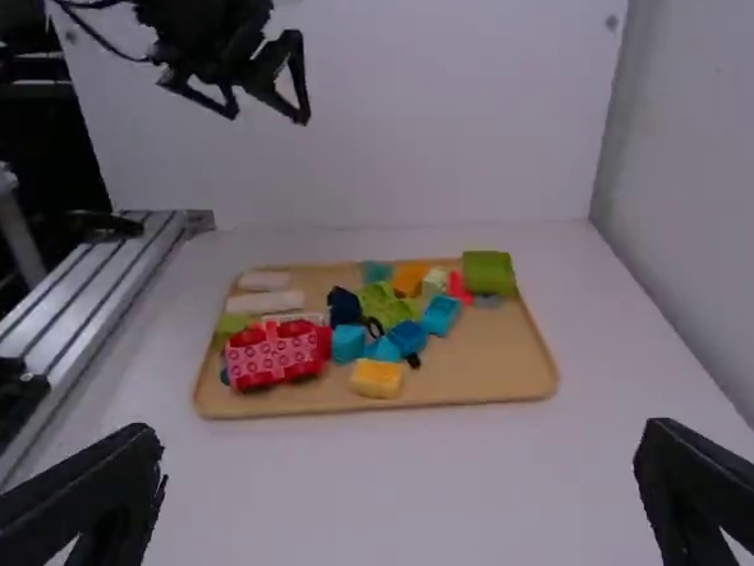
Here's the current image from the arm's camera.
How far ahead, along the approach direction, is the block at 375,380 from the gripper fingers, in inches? ~13.0 inches
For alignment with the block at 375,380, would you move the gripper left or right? Left
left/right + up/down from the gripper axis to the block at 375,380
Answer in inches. Left 1.0 inches, down 9.8 inches
